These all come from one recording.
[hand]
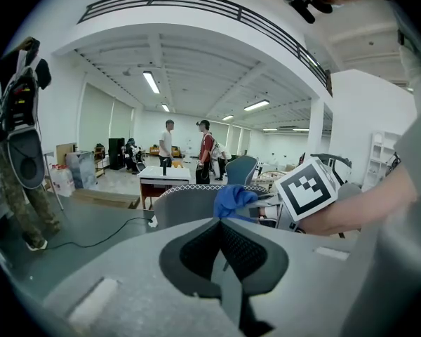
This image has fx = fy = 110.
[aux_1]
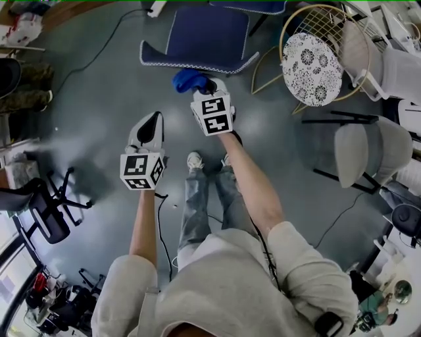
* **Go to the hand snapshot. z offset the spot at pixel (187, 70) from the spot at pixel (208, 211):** 1.72 m.
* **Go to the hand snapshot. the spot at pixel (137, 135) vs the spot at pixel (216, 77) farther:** The spot at pixel (137, 135).
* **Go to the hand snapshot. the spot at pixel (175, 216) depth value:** 0.26 m.
